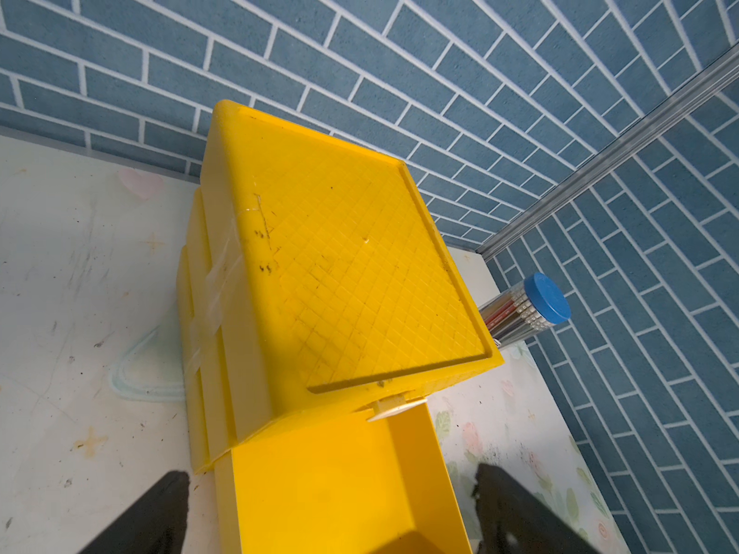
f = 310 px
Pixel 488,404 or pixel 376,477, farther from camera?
Pixel 488,404
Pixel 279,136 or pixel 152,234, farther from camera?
Pixel 152,234
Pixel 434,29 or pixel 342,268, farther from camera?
Pixel 434,29
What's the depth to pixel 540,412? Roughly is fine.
669 millimetres
